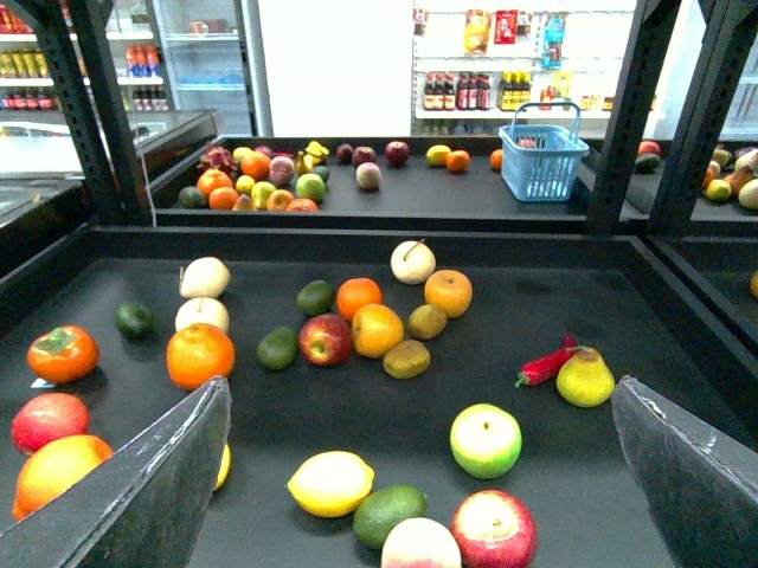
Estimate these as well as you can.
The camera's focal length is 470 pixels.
### Reading the image from its left edge, does the green-and-white apple come later than the lemon?
A) no
B) yes
B

### Which way would a fan aimed from the green-and-white apple at the lemon push the air, left or right as seen by the camera?
A) right
B) left
B

